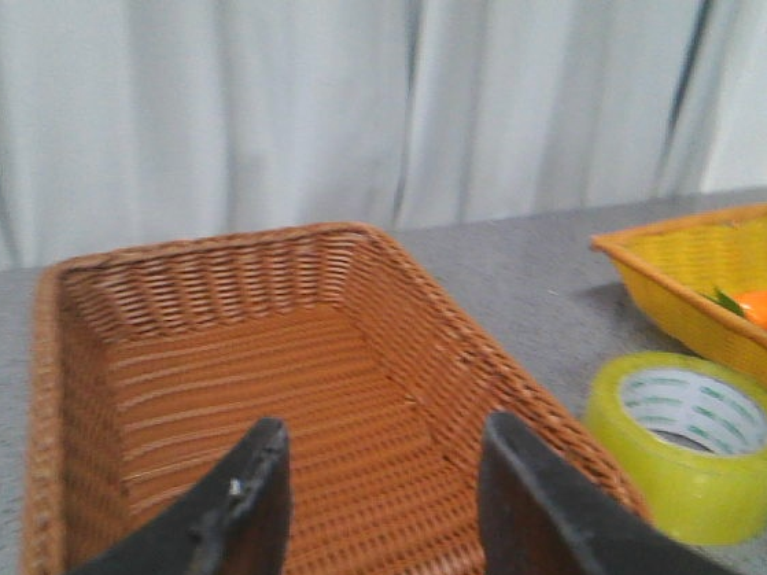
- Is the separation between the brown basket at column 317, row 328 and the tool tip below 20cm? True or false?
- false
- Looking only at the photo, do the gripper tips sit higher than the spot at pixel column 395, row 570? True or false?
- true
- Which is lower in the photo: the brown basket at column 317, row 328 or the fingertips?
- the fingertips
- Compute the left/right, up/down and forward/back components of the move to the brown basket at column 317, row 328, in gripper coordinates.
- left by 4.3cm, down by 11.9cm, forward by 35.9cm
